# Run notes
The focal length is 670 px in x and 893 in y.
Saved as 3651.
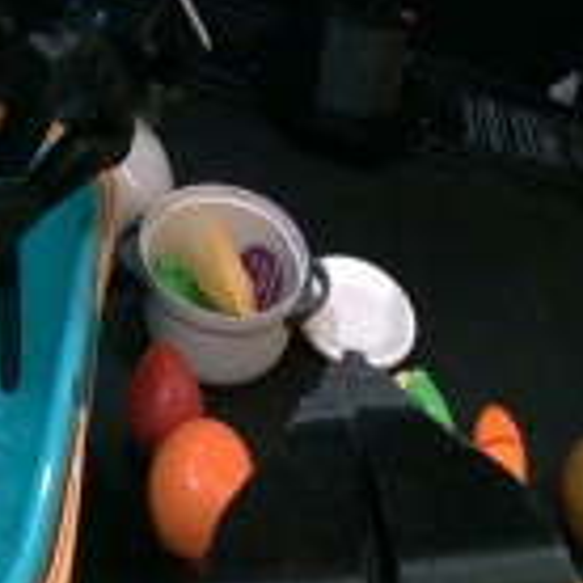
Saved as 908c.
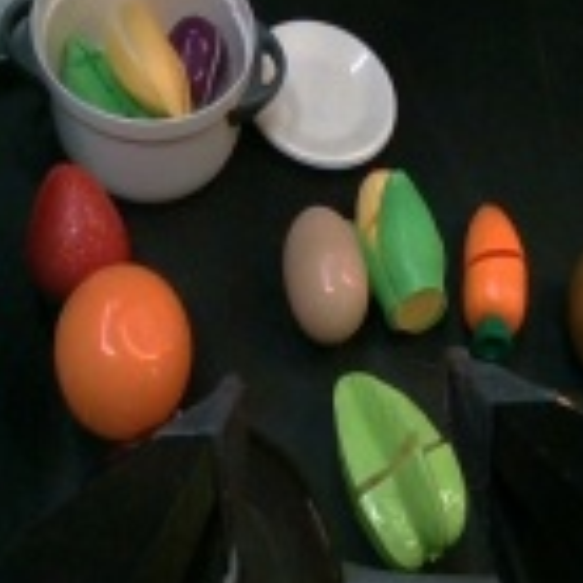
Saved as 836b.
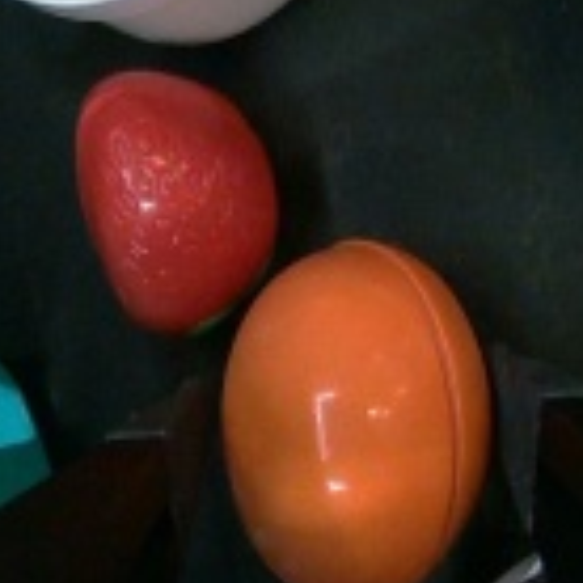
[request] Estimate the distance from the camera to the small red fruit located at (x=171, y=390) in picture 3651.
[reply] 40.0 cm
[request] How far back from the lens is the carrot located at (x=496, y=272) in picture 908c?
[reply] 36.2 cm
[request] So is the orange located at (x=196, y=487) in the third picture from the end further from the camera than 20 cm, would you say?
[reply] yes
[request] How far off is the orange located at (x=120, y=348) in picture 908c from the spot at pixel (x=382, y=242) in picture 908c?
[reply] 14.2 cm
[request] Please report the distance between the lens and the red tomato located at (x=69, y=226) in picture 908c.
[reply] 32.4 cm
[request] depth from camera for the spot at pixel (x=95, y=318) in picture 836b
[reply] 21.8 cm
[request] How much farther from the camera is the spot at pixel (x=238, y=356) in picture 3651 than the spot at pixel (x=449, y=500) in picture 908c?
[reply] 16.0 cm
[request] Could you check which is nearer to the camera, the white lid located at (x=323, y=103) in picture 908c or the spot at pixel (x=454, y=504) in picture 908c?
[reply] the spot at pixel (x=454, y=504) in picture 908c
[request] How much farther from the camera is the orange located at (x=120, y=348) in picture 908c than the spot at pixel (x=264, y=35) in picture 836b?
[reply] 9.5 cm
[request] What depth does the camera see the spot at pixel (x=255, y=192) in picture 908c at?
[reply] 40.0 cm
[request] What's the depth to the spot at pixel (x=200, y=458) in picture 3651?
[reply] 35.5 cm
